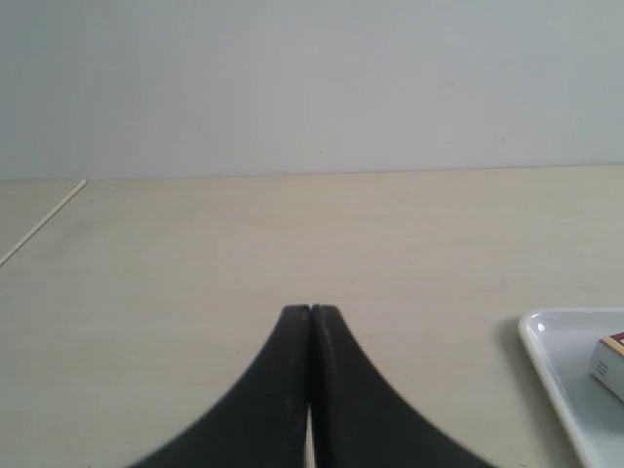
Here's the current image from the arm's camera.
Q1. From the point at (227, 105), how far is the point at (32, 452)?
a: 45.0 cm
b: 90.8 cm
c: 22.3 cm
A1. a

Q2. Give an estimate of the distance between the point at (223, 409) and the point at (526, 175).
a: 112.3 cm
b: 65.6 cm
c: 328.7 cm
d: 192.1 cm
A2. b

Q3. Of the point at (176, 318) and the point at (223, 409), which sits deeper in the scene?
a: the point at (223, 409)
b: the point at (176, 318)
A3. b

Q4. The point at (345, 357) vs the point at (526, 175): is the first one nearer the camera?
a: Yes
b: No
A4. a

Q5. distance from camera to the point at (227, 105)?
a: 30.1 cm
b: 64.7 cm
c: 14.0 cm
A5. b

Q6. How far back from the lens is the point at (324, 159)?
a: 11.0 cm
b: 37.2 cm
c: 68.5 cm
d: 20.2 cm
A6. c

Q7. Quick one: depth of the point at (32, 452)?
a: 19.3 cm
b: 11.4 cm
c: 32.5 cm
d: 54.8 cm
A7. c

